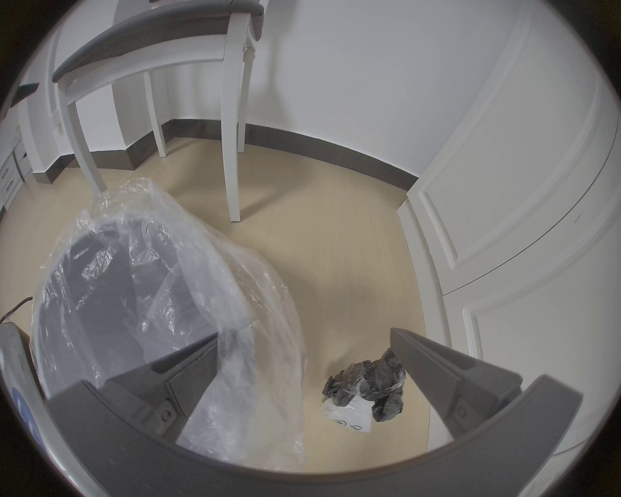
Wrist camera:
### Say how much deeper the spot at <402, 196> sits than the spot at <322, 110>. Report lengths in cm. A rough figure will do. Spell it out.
Twenty-one centimetres.

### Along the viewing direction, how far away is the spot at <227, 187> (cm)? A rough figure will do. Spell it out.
Thirty-two centimetres.

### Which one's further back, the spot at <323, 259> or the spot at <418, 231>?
The spot at <418, 231>.

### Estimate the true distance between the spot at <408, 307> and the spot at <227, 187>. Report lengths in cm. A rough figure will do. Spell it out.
Fifty-four centimetres.

